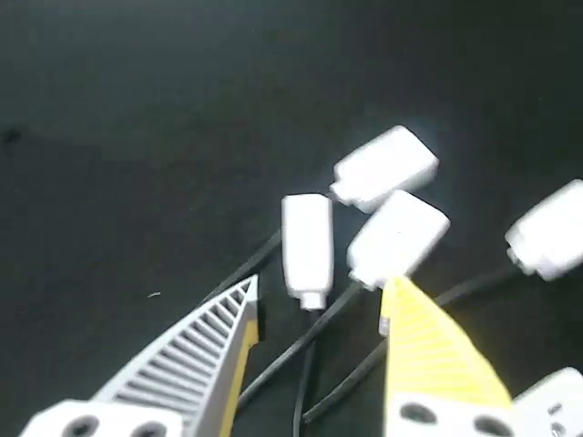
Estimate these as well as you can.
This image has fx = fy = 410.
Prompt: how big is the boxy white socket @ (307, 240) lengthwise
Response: 5.8 cm.

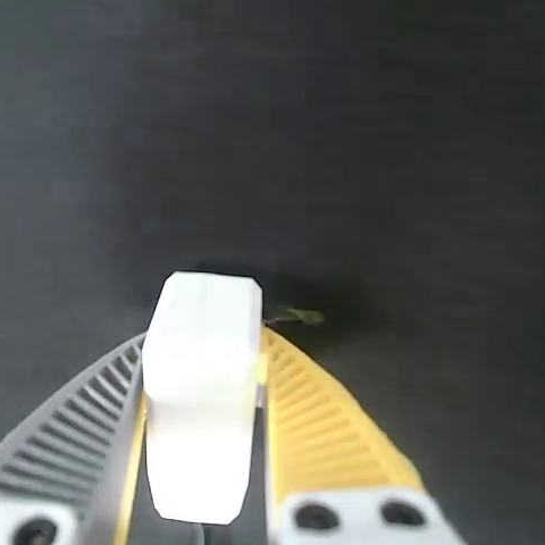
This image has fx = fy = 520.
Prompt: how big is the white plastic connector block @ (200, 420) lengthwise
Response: 5.9 cm.

